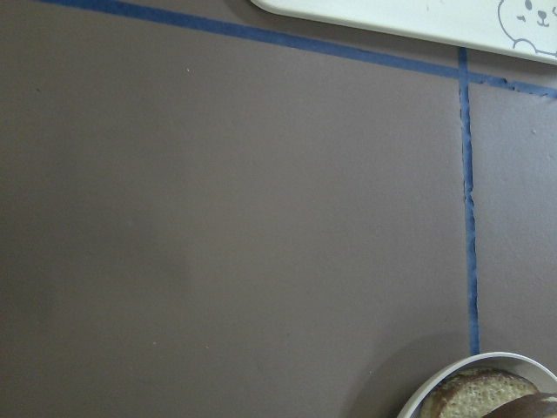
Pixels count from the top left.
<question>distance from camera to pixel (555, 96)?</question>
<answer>From the viewpoint of this photo, pixel (555, 96) is 14.9 inches away.</answer>
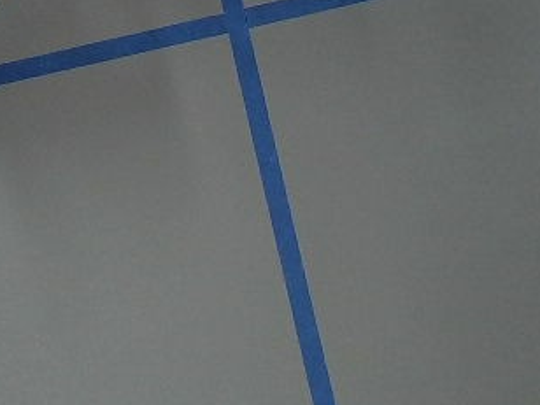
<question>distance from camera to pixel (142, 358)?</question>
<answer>From the viewpoint of this photo, pixel (142, 358) is 14.8 inches away.</answer>
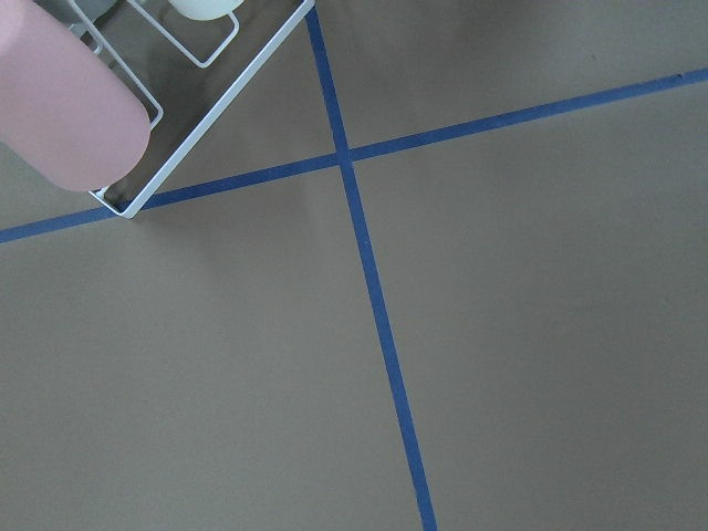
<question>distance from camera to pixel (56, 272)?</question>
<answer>From the viewpoint of this photo, pixel (56, 272) is 15.5 inches away.</answer>
